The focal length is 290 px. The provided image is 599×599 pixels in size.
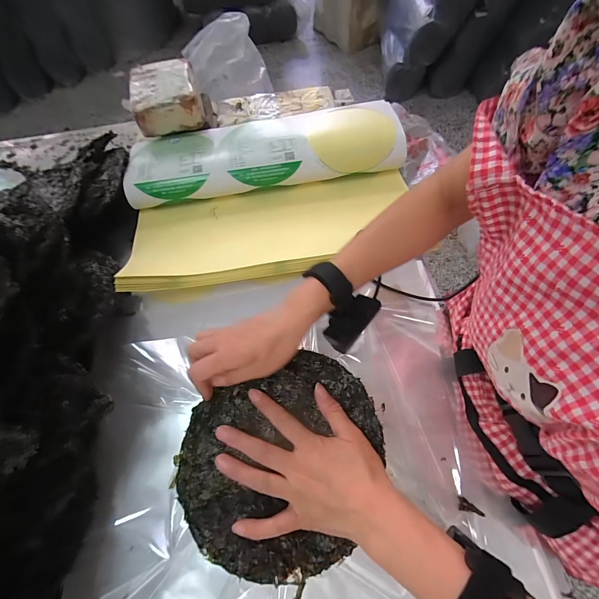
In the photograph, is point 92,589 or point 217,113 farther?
point 217,113

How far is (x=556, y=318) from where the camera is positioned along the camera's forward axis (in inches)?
7.25

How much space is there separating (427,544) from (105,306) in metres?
0.456

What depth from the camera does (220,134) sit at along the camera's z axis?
548 millimetres

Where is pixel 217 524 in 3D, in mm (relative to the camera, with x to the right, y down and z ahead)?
(-76, 207, 267)

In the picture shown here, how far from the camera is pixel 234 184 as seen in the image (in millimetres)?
514

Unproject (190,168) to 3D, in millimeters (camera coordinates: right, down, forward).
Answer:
(-189, -228, 503)

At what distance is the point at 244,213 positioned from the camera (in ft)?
1.697

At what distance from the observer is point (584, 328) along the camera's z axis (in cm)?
16.8

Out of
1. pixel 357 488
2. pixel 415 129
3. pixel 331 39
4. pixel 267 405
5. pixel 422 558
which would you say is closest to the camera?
pixel 422 558

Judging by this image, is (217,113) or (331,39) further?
(331,39)

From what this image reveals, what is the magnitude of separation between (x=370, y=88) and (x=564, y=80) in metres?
2.036

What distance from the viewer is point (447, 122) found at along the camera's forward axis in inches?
64.20

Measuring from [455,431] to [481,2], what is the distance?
1.836 metres

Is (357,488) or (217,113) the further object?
(217,113)

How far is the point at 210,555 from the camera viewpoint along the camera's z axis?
253 millimetres

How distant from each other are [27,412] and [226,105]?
0.645 meters

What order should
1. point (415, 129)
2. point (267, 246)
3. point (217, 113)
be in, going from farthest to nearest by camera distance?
point (415, 129) > point (217, 113) > point (267, 246)

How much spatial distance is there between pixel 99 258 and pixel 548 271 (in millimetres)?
560

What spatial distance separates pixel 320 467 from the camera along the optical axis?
269mm

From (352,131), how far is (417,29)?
4.622 feet

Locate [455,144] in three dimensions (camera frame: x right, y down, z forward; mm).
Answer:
(835, -831, 1552)

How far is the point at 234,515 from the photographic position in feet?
0.891
